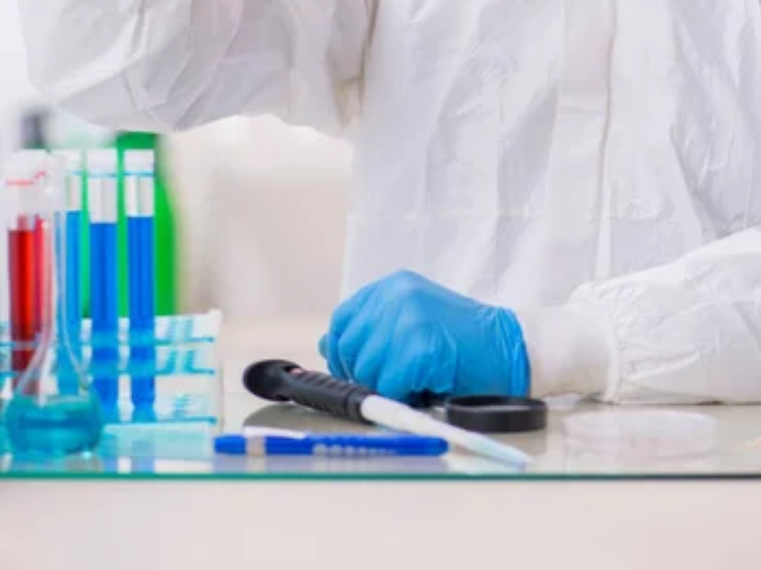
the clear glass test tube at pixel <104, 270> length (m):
0.14
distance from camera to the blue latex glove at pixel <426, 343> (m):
1.55
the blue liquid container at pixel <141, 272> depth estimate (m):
1.54
